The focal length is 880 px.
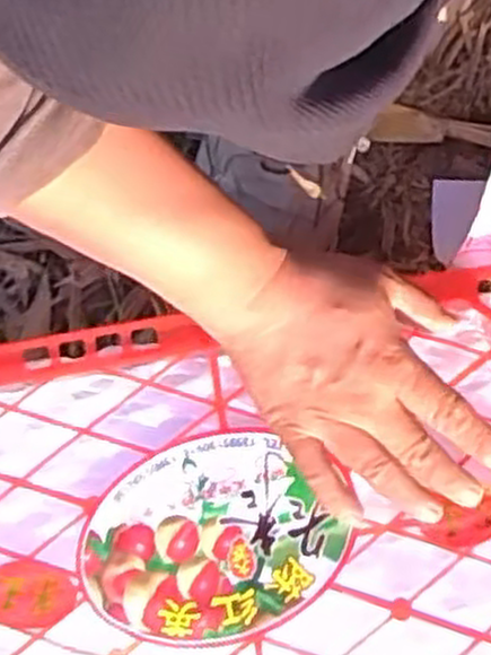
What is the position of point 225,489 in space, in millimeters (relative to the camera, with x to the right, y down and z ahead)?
(-11, 93, 529)

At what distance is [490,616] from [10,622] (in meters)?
0.27

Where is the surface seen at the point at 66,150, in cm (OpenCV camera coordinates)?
(-7.9, -7.8, 38.9)

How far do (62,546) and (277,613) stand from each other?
129mm

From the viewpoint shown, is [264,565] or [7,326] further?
[7,326]

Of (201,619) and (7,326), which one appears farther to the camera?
(7,326)

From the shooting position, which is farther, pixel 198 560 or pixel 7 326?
pixel 7 326

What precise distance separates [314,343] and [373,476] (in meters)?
0.08

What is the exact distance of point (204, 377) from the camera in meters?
0.54

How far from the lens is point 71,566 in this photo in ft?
1.75

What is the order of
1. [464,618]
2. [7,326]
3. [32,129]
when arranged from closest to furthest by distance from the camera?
1. [32,129]
2. [464,618]
3. [7,326]

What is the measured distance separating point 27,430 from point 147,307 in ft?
0.42

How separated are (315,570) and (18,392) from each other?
204 mm

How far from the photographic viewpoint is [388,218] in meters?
0.64

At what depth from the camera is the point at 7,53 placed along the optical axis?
0.23 metres

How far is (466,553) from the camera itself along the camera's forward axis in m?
0.51

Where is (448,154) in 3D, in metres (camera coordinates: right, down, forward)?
(0.151, -0.129, 0.638)

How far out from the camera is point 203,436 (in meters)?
0.54

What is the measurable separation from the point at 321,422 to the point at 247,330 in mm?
63

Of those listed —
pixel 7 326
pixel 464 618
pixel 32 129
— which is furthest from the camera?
pixel 7 326

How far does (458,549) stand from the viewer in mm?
508

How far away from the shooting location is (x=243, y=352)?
1.567ft

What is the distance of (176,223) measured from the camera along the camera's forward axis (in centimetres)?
44.4
